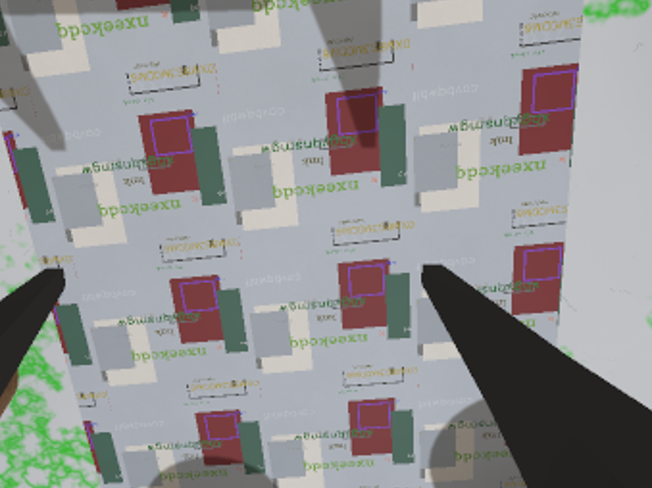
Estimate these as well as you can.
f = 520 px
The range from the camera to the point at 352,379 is 244 millimetres.
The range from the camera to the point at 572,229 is 223 millimetres.
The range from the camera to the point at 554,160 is 209 millimetres.
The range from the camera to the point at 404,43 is 182 millimetres.
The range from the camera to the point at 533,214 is 218 millimetres.
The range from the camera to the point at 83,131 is 180 millimetres.
